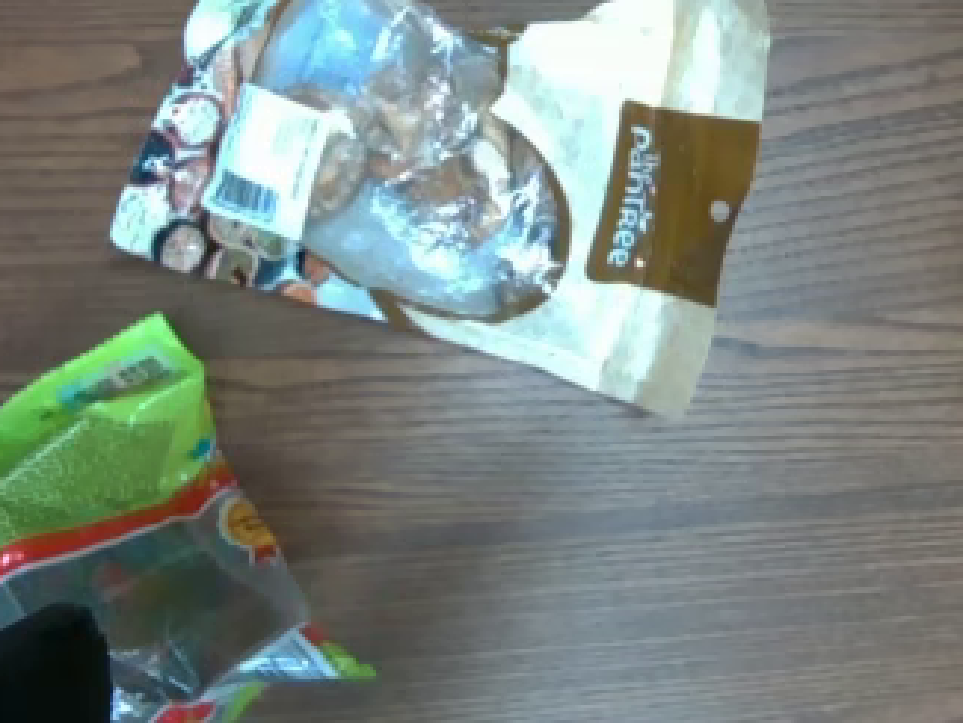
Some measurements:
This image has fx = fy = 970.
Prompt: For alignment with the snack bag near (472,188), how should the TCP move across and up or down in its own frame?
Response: left 4.7 cm, then down 4.0 cm

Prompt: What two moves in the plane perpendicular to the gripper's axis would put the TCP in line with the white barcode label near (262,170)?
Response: left 12.0 cm, then down 3.0 cm

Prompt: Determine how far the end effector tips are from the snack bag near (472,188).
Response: approx. 27.8 cm

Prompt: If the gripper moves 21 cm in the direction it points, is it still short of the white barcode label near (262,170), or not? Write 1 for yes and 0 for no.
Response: 1

